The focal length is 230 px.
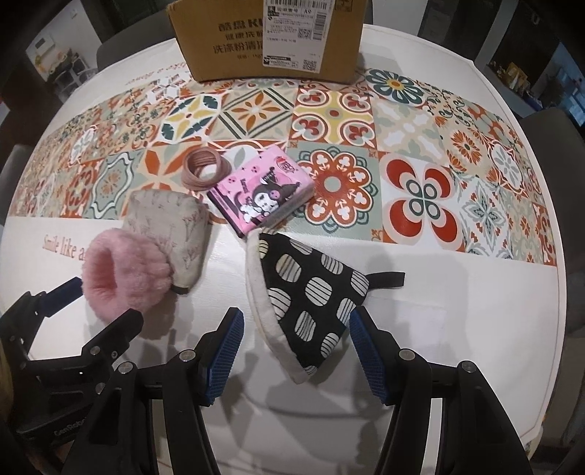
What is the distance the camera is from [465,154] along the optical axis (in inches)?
7.89

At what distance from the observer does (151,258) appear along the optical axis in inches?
5.65

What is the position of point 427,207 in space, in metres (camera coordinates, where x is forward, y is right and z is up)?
(0.183, 0.124, 0.042)

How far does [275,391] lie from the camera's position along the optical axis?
14.9 centimetres

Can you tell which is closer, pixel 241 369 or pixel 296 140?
pixel 241 369

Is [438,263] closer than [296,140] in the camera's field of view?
Yes

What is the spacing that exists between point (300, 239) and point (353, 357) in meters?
0.101

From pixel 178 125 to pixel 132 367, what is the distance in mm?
268

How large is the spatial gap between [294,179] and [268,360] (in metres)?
0.137

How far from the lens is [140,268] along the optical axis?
12.8 cm

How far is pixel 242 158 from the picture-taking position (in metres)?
0.200

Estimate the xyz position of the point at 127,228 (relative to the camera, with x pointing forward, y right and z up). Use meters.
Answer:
(0.172, -0.161, 0.023)

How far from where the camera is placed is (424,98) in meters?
0.226

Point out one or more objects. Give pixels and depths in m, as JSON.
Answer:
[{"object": "pink tissue pack", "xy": [261, 192], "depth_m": 0.158}]

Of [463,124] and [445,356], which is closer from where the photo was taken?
[445,356]

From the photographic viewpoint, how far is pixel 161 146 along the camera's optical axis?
0.695 ft

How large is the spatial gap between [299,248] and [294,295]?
0.032 meters

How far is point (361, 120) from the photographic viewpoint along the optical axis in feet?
0.690
